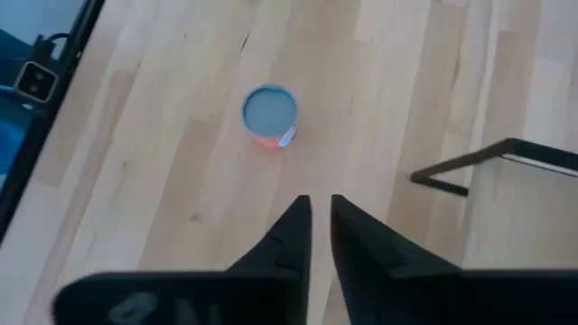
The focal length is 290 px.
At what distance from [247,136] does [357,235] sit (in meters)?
0.324

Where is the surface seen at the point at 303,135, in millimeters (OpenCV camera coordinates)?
(21, -33, 381)

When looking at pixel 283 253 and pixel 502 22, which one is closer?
pixel 283 253

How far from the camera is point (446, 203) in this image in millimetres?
354

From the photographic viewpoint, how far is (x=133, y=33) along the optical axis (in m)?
0.426

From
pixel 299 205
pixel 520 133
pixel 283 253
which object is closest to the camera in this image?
pixel 283 253

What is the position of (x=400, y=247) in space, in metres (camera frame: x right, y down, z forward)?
(0.026, 0.020, 0.066)

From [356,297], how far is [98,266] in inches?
15.59

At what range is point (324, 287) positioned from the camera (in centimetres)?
34.4

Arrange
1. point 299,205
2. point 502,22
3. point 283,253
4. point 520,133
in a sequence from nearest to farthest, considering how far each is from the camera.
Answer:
point 283,253 < point 299,205 < point 520,133 < point 502,22

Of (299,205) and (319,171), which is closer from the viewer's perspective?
(299,205)

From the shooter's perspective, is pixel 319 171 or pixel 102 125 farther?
pixel 102 125

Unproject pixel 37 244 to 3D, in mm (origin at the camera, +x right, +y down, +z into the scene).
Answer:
(-324, 108, 375)

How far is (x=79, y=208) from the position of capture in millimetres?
381

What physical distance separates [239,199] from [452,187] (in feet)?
0.863

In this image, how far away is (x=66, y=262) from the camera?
1.208ft

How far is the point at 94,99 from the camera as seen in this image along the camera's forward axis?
40.9 cm

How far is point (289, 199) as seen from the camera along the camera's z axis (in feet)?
1.201

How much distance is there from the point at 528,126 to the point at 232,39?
40.7 centimetres

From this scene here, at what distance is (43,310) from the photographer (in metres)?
0.359

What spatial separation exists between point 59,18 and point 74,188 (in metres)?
0.255

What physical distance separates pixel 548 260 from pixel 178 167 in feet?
1.234

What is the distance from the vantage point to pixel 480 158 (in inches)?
8.52
